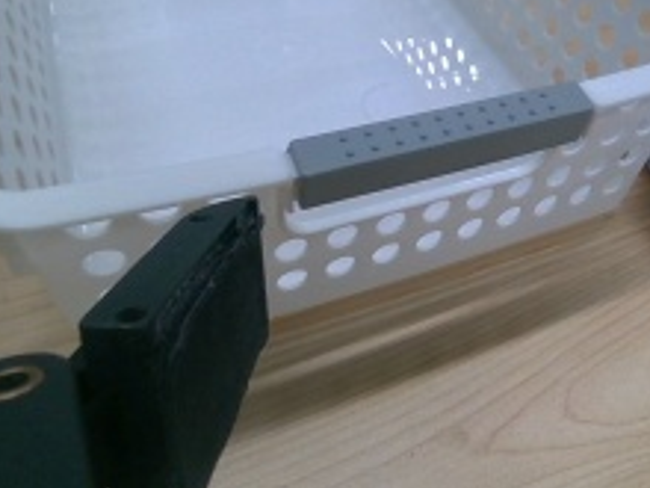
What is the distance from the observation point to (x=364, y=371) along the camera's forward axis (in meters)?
0.200

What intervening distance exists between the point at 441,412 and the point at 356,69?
0.163 metres

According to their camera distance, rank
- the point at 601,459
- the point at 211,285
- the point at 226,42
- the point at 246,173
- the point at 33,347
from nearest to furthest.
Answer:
the point at 211,285 < the point at 246,173 < the point at 601,459 < the point at 33,347 < the point at 226,42

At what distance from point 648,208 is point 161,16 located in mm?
236

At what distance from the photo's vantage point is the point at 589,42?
23.2cm

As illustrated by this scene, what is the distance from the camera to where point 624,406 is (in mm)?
191

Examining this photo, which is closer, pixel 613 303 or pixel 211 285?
pixel 211 285

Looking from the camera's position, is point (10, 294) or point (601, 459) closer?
point (601, 459)

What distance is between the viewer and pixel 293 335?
0.684ft

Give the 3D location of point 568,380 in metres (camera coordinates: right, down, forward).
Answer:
(0.077, 0.043, 0.197)

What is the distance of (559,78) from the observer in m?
0.254

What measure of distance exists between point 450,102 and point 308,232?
13.2cm

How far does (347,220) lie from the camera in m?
0.177

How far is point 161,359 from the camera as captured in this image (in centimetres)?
7.0

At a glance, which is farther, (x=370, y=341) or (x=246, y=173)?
(x=370, y=341)

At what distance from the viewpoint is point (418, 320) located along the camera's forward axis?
0.693ft

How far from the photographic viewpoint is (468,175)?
0.190 metres

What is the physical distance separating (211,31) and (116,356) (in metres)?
0.261

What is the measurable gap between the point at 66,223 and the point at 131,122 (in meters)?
0.142

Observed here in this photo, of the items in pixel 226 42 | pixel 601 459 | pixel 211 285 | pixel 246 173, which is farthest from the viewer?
pixel 226 42

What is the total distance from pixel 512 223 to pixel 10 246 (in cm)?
14.6

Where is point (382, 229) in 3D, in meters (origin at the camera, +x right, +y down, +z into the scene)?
(0.017, -0.004, 0.187)

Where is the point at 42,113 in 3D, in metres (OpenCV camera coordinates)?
(-0.092, -0.043, 0.223)
